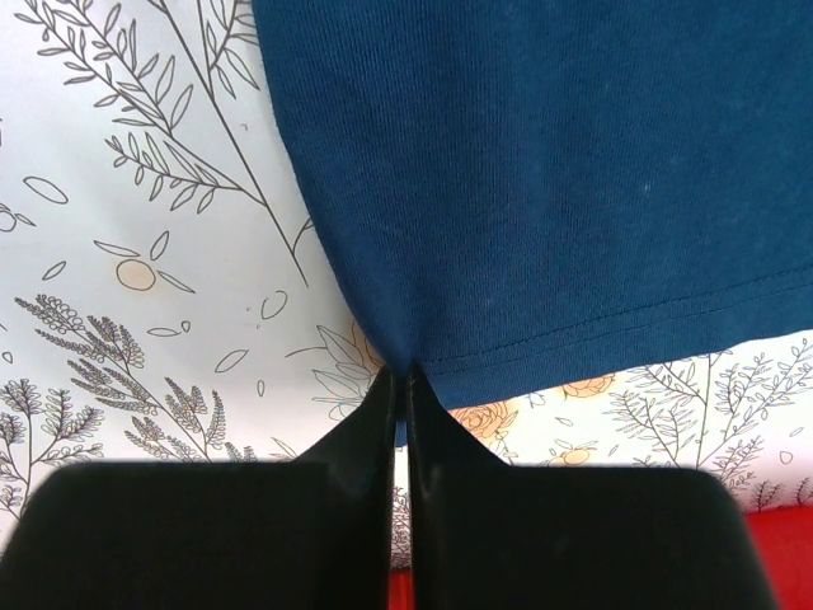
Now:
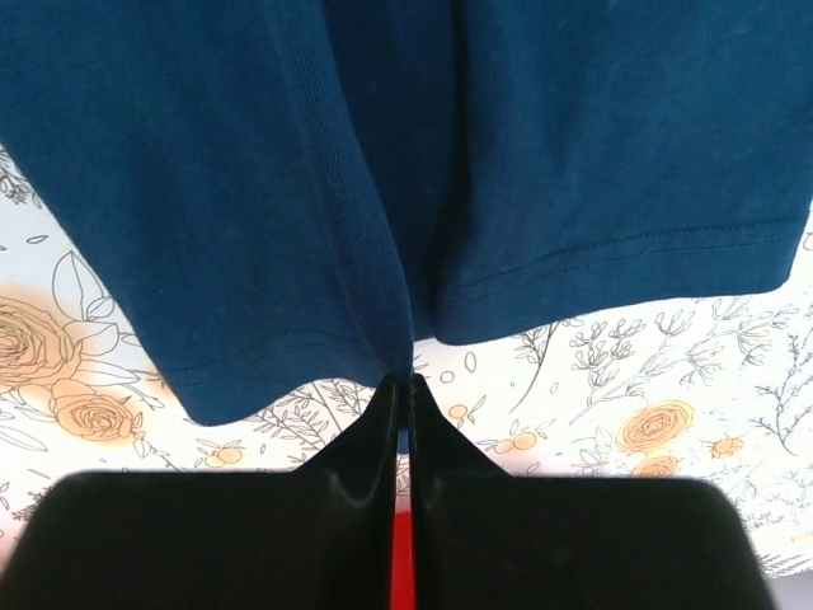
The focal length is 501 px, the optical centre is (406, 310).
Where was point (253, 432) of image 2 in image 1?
[614, 432]
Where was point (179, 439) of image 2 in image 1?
[538, 439]
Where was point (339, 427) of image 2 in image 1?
[703, 427]
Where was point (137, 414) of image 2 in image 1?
[513, 413]
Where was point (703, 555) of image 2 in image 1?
on the gripper
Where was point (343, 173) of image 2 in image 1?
moved
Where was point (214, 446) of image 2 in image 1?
[567, 448]
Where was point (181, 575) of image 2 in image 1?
on the gripper
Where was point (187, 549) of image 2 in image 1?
on the gripper
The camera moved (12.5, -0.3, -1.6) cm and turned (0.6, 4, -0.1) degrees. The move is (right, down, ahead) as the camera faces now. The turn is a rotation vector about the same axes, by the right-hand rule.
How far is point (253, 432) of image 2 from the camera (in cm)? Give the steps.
Same point in image 1: (614, 432)
Lens distortion: small
Corrected for the turn = (614, 432) rotated by (-0.6, -4, 0.1) degrees = (574, 435)
Disparity in x = 574 - 253 = 321 px
Pixels from centre = 574 - 406 = 168 px
Depth = (focal length · move right - pixels from centre · move ahead) / disparity = (501 · 12.5 - 168 · (-1.6)) / 321 = (6262.5 - (-268.8)) / 321 = 6531.3 / 321 = 20.3 cm
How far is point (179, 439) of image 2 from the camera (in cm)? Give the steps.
Same point in image 1: (538, 439)
Lens distortion: small
Corrected for the turn = (538, 439) rotated by (-0.6, -4, 0.1) degrees = (501, 443)
Disparity in x = 501 - 179 = 322 px
Pixels from centre = 501 - 406 = 95 px
Depth = (focal length · move right - pixels from centre · move ahead) / disparity = (501 · 12.5 - 95 · (-1.6)) / 322 = (6262.5 - (-152)) / 322 = 6414.5 / 322 = 19.9 cm
